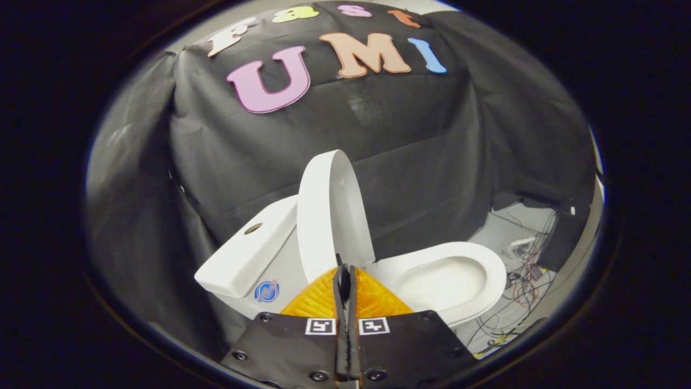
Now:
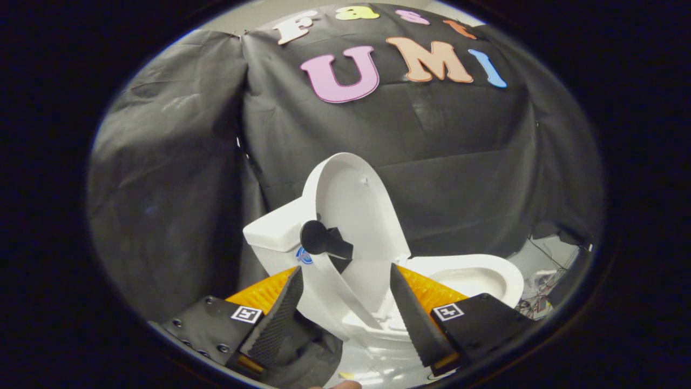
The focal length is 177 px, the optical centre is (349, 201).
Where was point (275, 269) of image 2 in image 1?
[246, 312]
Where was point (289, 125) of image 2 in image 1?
[217, 144]
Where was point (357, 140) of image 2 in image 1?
[292, 150]
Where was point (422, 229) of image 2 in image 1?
[379, 228]
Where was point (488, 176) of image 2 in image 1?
[435, 163]
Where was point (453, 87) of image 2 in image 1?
[390, 78]
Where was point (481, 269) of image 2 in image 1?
[452, 258]
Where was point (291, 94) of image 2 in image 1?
[217, 109]
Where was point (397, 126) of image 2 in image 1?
[331, 128]
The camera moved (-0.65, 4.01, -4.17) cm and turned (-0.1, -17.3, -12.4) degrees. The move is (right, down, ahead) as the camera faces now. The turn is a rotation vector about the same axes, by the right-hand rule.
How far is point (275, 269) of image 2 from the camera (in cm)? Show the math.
Match in image 1: (246, 312)
Lens distortion: too large to triangulate
Depth by eye: about 30.5 cm
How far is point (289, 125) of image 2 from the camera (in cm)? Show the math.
Match in image 1: (217, 144)
Lens distortion: too large to triangulate
Depth by eye: about 60.1 cm
